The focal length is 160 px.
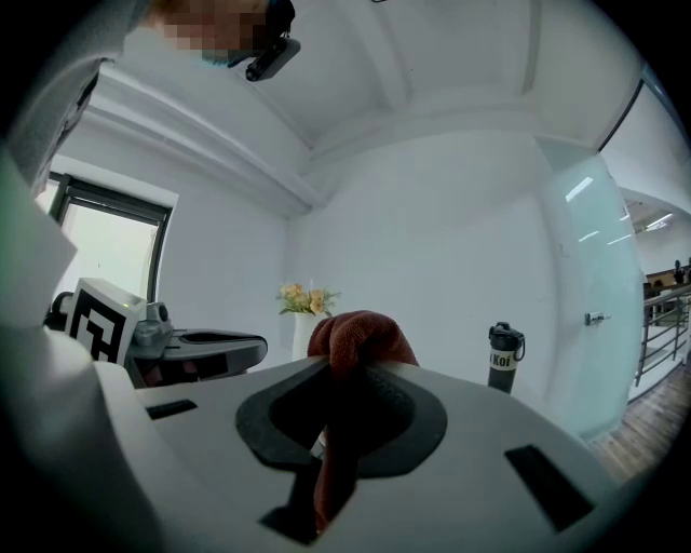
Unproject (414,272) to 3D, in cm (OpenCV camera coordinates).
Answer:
(46.4, -1.6, 103.0)

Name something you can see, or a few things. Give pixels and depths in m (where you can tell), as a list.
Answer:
- cloth [362,335]: 0.100 m
- dark bottle [505,355]

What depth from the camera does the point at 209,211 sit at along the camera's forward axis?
961 mm

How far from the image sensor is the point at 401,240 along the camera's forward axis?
110.0 cm

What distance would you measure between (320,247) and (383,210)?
0.624 meters

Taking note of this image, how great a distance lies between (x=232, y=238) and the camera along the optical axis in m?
1.136

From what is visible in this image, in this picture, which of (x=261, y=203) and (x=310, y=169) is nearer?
(x=261, y=203)

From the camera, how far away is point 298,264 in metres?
1.509

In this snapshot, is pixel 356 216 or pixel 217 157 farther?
pixel 356 216

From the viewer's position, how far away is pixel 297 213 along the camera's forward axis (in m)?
1.609

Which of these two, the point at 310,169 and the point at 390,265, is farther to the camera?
the point at 310,169

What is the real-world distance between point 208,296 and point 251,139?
144.5 centimetres

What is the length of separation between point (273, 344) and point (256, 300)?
1.481ft

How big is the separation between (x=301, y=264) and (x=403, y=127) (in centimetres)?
170.2

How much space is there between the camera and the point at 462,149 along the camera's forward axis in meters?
0.941

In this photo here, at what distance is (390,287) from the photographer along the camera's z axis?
42.87 inches

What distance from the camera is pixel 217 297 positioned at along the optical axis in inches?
39.58

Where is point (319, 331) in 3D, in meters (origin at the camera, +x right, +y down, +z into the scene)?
(-0.018, 0.040, 0.113)
